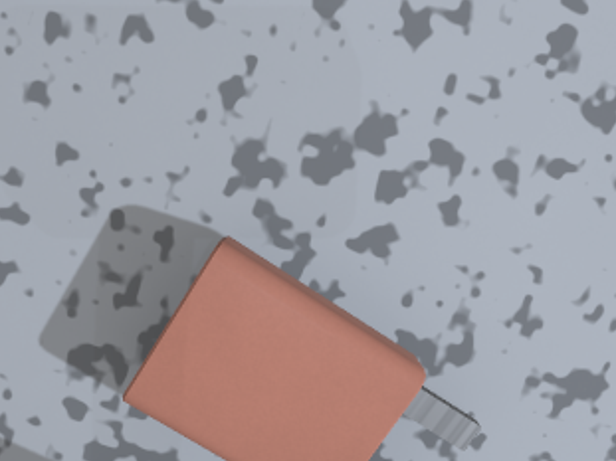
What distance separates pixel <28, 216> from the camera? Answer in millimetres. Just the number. 121
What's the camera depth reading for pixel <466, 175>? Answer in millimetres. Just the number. 124
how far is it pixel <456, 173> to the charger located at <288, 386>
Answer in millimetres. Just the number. 55
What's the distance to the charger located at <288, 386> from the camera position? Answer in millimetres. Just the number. 109
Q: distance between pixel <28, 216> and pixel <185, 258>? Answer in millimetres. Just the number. 32
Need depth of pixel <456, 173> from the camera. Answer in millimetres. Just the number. 124
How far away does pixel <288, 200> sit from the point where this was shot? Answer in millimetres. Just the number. 123
